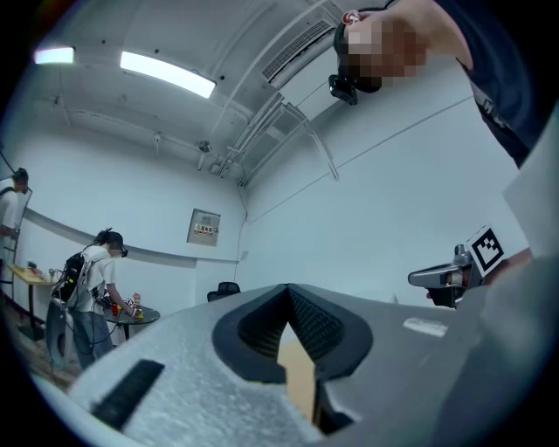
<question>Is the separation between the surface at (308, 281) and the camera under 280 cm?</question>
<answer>yep</answer>
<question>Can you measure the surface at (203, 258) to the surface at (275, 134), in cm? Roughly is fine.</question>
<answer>222 cm</answer>
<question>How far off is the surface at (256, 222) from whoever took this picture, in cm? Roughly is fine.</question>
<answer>212 cm</answer>
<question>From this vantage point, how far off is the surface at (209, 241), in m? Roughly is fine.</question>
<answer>1.91 m</answer>
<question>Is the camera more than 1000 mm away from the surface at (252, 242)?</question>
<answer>yep</answer>
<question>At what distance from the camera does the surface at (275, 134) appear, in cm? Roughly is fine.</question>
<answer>183 cm</answer>
